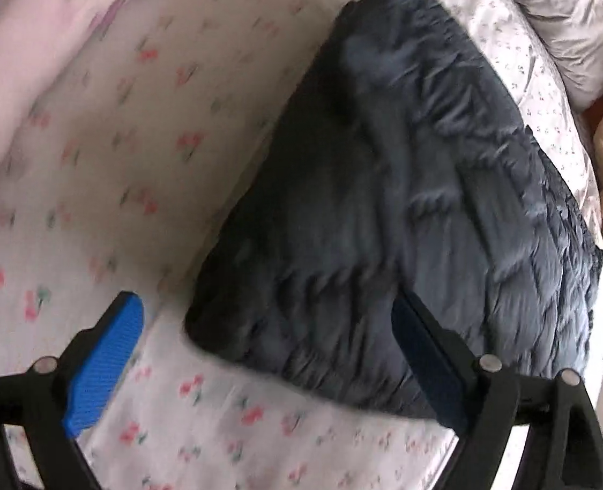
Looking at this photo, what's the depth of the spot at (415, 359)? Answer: 94 mm
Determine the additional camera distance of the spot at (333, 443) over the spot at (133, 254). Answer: 46 mm
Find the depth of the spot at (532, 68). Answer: 370 mm
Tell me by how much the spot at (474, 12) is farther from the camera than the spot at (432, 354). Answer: 225 mm
